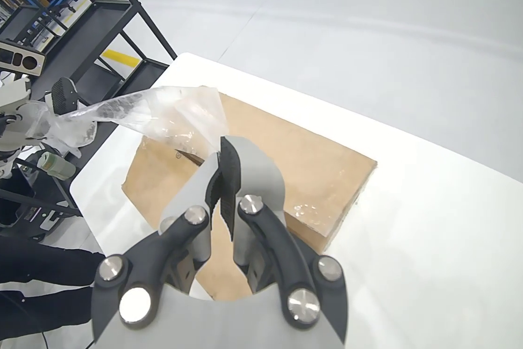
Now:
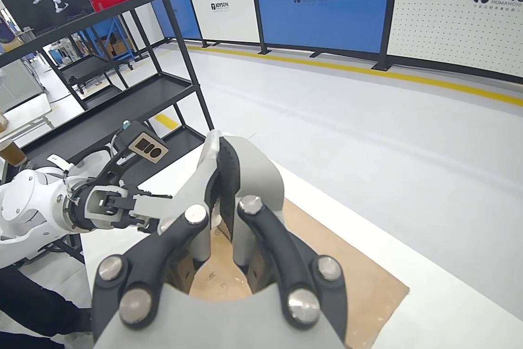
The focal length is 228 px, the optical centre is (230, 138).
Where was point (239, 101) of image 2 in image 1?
[203, 16]
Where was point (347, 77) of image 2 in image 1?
out of view
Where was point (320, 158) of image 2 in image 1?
[298, 57]
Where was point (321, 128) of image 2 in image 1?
[295, 25]
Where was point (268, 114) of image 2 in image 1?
[237, 23]
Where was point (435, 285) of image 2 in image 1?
[412, 152]
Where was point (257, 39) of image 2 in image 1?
out of view
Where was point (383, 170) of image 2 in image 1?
[363, 54]
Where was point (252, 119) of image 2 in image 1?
[220, 33]
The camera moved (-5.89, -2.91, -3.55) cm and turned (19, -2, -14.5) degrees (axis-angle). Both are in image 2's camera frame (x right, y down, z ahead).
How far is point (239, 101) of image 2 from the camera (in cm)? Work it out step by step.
In image 1: (203, 16)
Lens distortion: small
With the camera's turn undone = (203, 16) rotated by (-19, 2, 14.5) degrees = (233, 99)
Parallax in x = 233 − 239 = -6 px, too small to triangulate
Depth ≈ 205.5 cm
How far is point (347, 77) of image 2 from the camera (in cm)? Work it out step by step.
In image 1: out of view, so can't triangulate
Depth ≈ 200.5 cm
